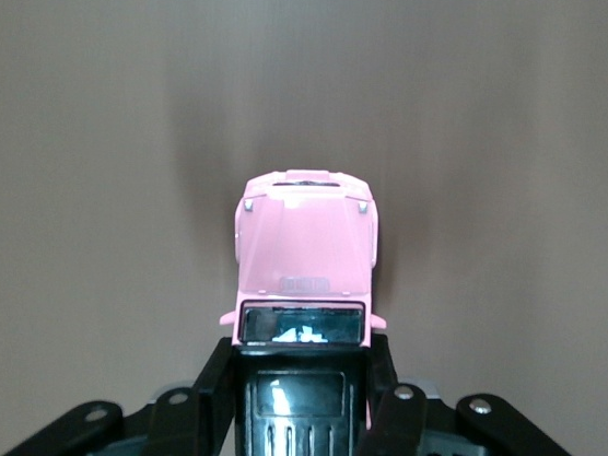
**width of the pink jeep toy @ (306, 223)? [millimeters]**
Approx. 48 mm

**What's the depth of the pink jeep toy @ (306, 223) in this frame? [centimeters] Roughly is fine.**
Approx. 15 cm

